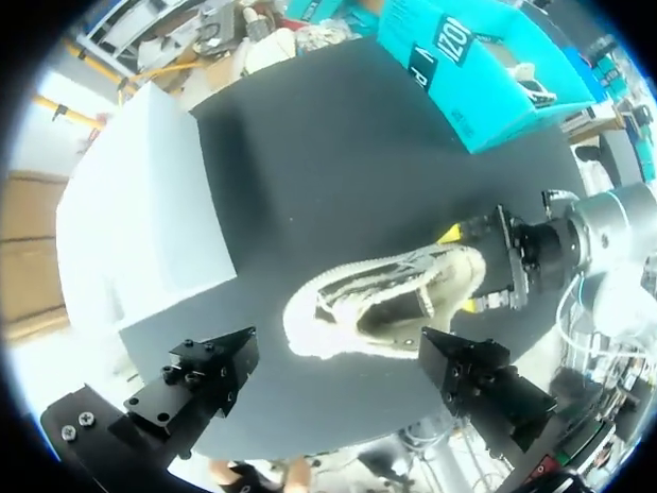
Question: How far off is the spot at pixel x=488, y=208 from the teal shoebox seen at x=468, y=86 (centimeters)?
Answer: 18.7 cm

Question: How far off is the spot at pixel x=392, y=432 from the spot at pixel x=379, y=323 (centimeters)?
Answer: 23.2 cm

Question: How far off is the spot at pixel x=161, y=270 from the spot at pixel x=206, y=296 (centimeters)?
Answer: 15.9 cm

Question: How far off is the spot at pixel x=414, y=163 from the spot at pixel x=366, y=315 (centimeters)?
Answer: 22.2 cm

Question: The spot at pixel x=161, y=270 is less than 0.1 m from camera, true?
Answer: no

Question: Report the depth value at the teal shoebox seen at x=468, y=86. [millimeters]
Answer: 193 mm

